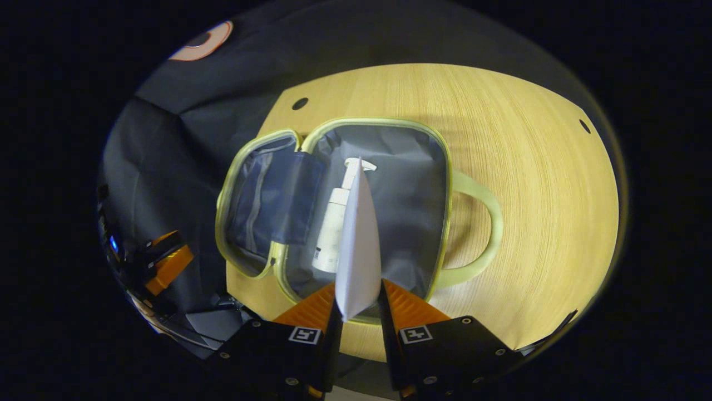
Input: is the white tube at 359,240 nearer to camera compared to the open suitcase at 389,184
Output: yes
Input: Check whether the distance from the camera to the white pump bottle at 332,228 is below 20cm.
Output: no
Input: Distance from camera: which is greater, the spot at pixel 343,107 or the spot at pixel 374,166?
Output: the spot at pixel 343,107
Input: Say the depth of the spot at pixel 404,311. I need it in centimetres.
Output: roughly 8.8cm
